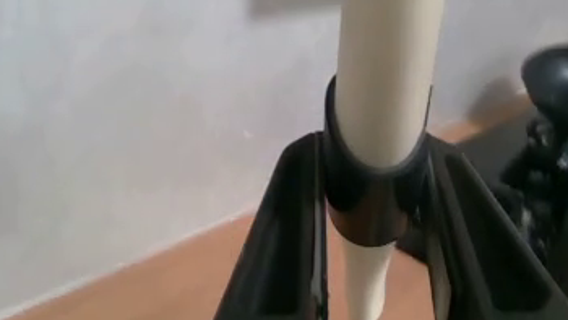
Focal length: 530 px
Q1. Looking at this photo, what's the depth of the point at x=17, y=135?
A) 0.60 m
B) 6.03 m
C) 1.30 m
D) 2.80 m
A1. A)

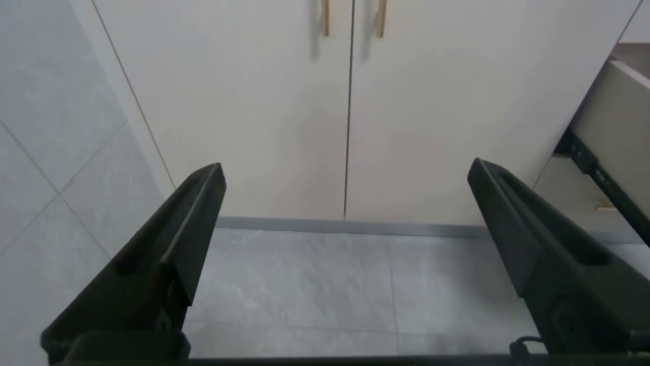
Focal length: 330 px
Q2. Looking at this photo, what's the depth of the point at x=345, y=159?
A) 0.35 m
B) 0.72 m
A2. B)

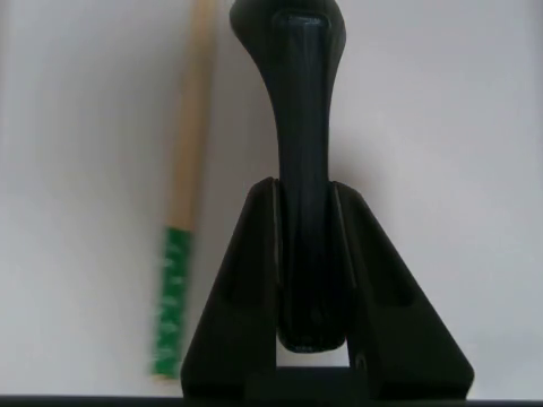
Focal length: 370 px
Q3. Looking at this photo, what's the depth of the point at x=397, y=62?
A) 0.21 m
B) 0.10 m
C) 0.05 m
A3. A)

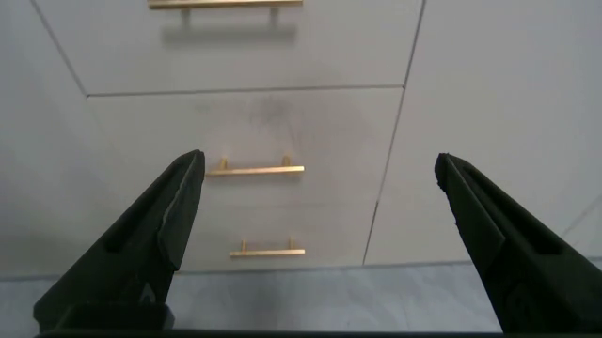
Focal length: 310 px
Q4. Looking at this photo, what's the depth of the point at x=582, y=57?
A) 0.20 m
B) 0.40 m
C) 0.79 m
A4. B)

